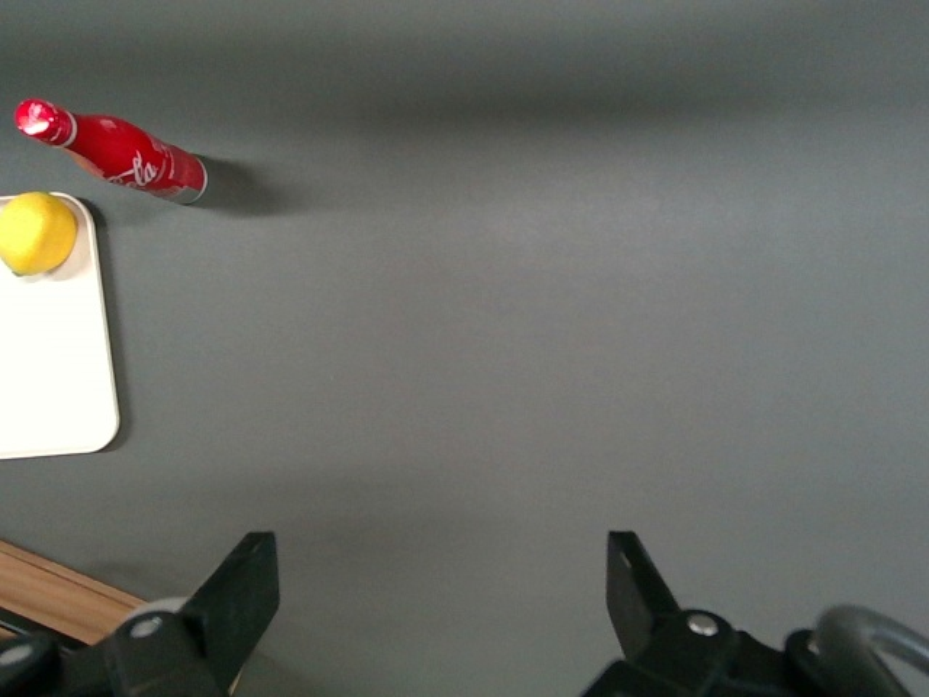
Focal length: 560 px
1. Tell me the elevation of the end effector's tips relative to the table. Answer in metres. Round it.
0.42 m
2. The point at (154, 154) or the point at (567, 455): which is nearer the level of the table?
the point at (567, 455)
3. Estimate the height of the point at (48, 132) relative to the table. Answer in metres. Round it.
0.17 m
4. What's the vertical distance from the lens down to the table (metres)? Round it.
0.57 m
